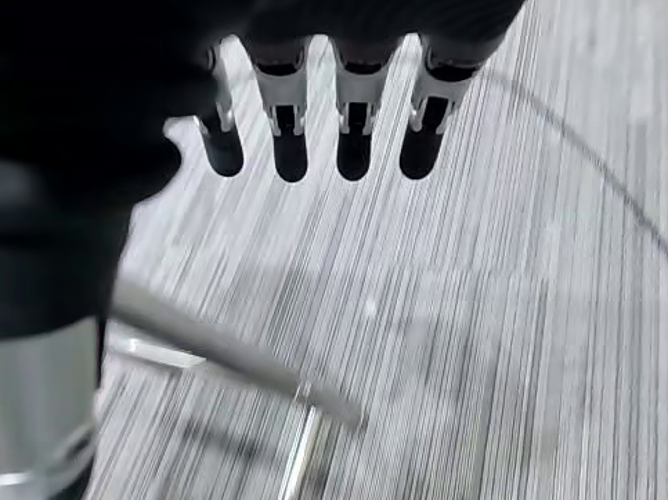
Determine whether pixel (530, 142) or pixel (383, 435) is closer to the camera. pixel (383, 435)
How far does the camera sit from pixel (529, 86) in cm? Number only. 92.1
Which is nearer to us in this shot, pixel (665, 194) or pixel (107, 316)? pixel (107, 316)
how far away is pixel (563, 220) from the camera in this shot
Answer in cm. Number only. 76.1
Camera-to-pixel (79, 412) range in cm? Number only. 12.1
